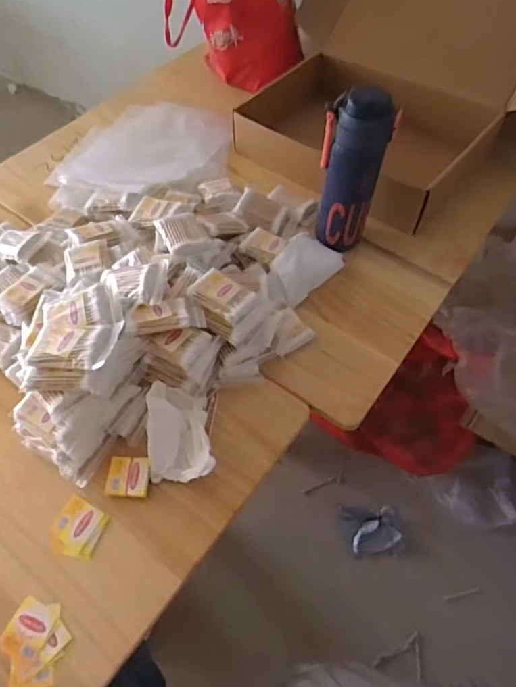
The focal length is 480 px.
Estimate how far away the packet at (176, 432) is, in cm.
53.7
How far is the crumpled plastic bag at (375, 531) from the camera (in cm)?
97.7
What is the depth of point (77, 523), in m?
0.503
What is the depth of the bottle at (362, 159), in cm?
64.8
